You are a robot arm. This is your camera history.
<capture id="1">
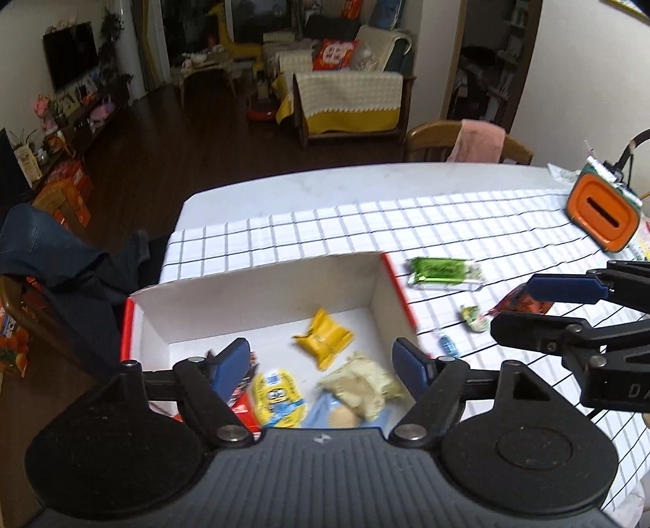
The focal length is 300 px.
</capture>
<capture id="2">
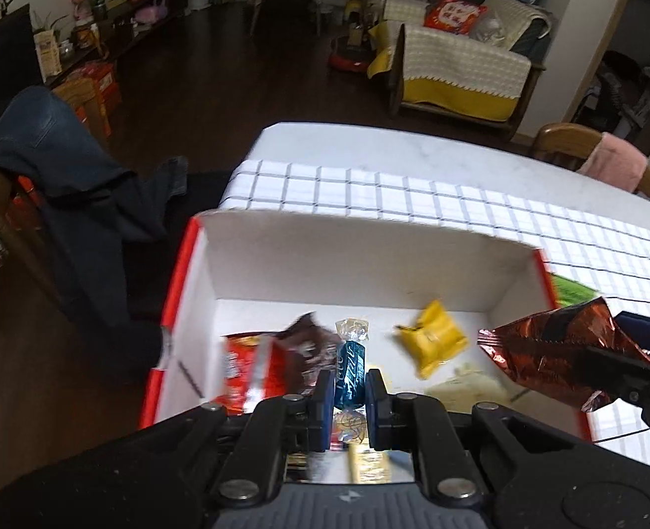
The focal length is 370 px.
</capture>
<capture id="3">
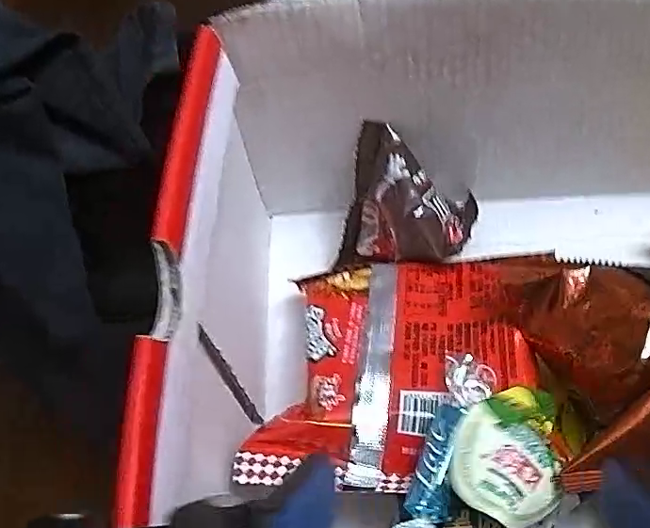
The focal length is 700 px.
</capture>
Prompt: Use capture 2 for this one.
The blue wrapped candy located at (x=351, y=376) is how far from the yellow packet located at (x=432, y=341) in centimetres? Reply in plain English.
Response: My estimate is 19.0cm.

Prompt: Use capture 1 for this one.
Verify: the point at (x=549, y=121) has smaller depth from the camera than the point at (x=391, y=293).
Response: no

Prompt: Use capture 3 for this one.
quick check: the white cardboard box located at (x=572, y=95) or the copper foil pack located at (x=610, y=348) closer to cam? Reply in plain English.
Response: The copper foil pack is nearer the lens.

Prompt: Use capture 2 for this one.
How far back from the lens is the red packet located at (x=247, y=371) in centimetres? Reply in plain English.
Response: 25.5cm.

